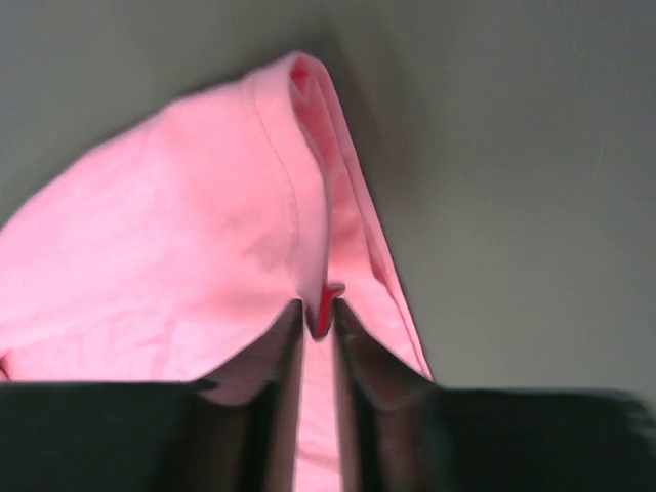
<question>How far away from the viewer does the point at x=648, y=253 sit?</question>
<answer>Approximately 16.1 centimetres.</answer>
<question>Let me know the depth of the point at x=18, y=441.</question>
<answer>Approximately 3.0 centimetres.</answer>
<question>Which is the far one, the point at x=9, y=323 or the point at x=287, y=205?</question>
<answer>The point at x=9, y=323.</answer>
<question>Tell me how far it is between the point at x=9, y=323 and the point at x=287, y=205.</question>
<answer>Approximately 31.0 centimetres.</answer>
